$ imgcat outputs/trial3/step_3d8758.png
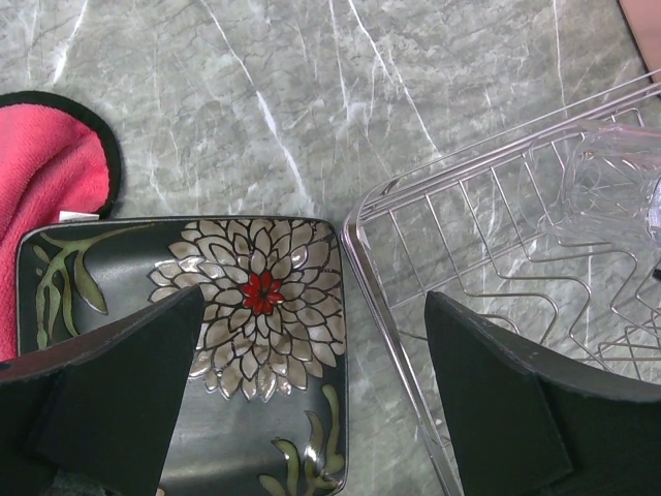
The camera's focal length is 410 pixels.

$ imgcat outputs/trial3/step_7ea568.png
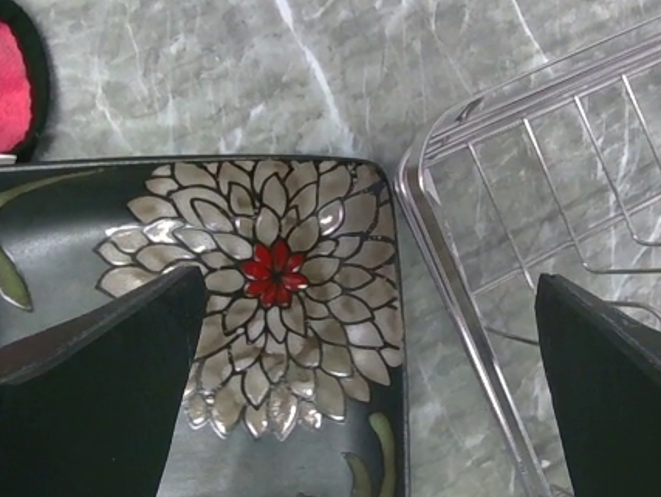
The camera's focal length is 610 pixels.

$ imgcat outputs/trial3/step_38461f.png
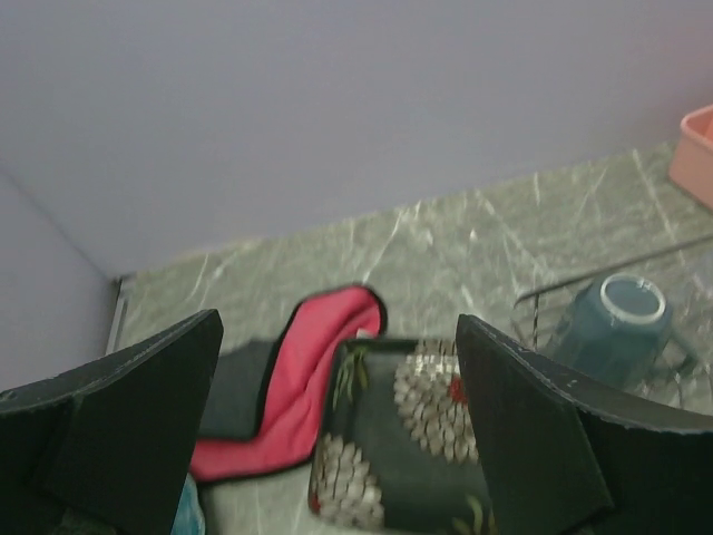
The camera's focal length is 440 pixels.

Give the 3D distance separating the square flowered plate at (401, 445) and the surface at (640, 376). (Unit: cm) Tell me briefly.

Approximately 22.5 cm.

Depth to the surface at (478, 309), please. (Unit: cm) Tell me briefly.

Approximately 52.6 cm.

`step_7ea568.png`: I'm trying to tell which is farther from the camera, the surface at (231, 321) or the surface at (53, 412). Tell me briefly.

It would be the surface at (231, 321).

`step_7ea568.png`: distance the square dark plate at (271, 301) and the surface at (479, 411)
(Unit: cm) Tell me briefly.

My estimate is 12.1 cm.

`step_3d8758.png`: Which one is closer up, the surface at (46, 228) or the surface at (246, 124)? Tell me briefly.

The surface at (46, 228) is nearer the lens.

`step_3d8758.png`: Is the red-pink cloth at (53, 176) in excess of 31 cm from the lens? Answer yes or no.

no

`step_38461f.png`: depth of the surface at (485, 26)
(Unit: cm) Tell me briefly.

Approximately 48.4 cm.

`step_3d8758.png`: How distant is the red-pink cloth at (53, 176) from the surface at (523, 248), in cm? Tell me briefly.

About 34.6 cm, straight-line.

